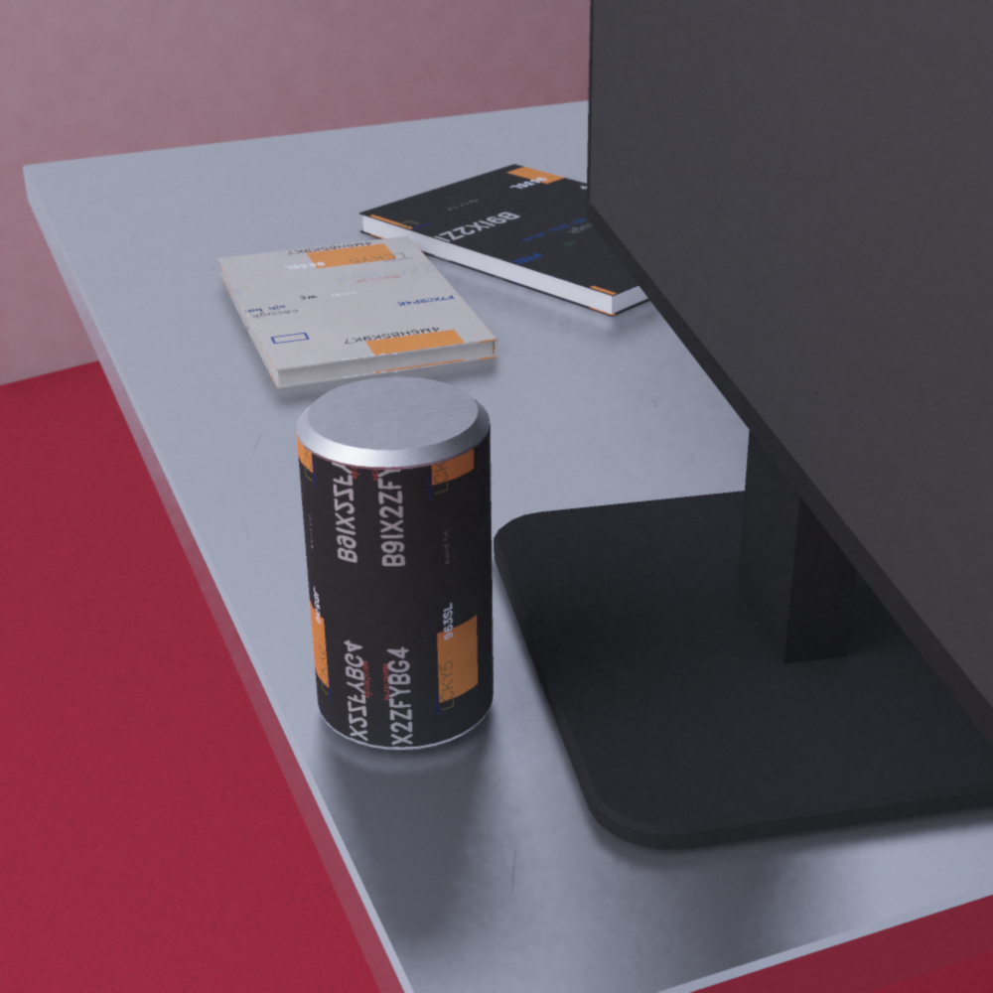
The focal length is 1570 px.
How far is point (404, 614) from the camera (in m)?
0.53
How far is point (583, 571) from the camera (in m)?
0.66
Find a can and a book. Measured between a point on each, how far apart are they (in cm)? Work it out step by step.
Can: pixel (399, 560), depth ≈ 52.3 cm
Book: pixel (353, 312), depth ≈ 90.9 cm
Gap in the image plane ≈ 13.8 cm
Depth gap = 90.9 − 52.3 = 38.6 cm
Total distance = √(gap in the image plane² + depth gap²) = √(13.8² + 38.6²) = 41.0 cm
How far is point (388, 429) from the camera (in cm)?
52.1
